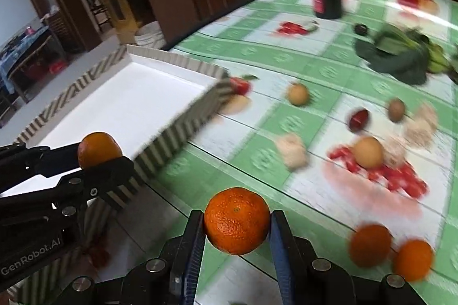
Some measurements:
Q1. Cutting a taut straight cable from the camera to each object, which object, the orange near 235,215 or the red fruit near 240,86, gets the longer cable?
Options: the orange | the red fruit
A1. the red fruit

Q2. To put the white bucket near 150,35 at the image centre by sliding the object itself, should it move left or right?
Options: right | left
A2. right

